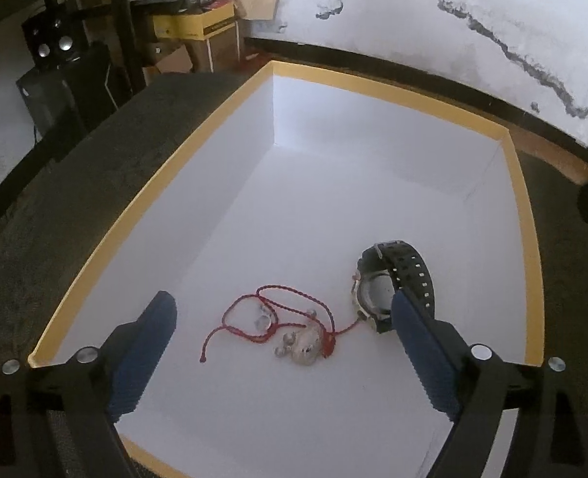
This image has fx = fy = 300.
measured depth of the yellow-rimmed box located at 529,237 = 156 mm
straight-line distance the spot at 209,109 to the yellow-rimmed box located at 529,237 = 402 mm
depth to the spot at 525,146 = 1145 mm
the spot at 156,434 distance from lens = 166 mm
sensor-to-spot at 403,248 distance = 195 mm
the spot at 295,420-the spot at 110,258 closer to camera = the spot at 110,258
